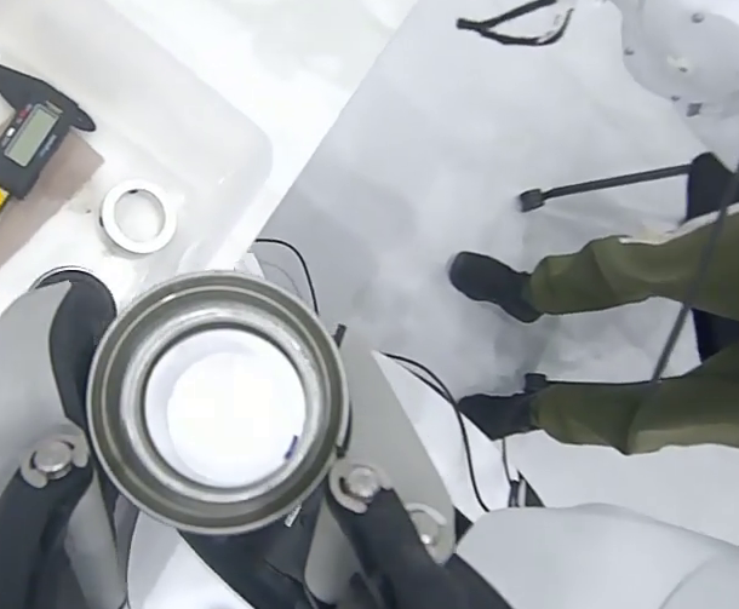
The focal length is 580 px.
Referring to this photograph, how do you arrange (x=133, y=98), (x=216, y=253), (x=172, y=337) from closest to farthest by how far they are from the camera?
(x=172, y=337)
(x=216, y=253)
(x=133, y=98)

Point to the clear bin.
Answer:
[247, 151]

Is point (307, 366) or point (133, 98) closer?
point (307, 366)

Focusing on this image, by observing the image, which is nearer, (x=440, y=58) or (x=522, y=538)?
(x=522, y=538)

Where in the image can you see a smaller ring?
[139,219]

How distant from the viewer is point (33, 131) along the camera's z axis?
329 mm

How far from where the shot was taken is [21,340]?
9.9cm

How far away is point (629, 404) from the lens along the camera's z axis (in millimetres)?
1198

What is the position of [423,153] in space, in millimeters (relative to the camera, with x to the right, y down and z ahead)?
(124, -361, 1478)

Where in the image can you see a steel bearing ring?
(223, 303)

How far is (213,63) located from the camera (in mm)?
422

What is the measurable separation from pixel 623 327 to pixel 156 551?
1.446m

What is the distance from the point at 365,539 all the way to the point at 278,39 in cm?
44.3

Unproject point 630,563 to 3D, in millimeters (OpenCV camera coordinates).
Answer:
(174, 174, 417)

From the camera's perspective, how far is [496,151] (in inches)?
62.90

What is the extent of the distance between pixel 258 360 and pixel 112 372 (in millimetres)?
26

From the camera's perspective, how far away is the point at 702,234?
42.31 inches

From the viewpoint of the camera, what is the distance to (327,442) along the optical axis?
0.103m

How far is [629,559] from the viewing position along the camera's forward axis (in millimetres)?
419

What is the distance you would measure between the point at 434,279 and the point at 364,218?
9.01 inches
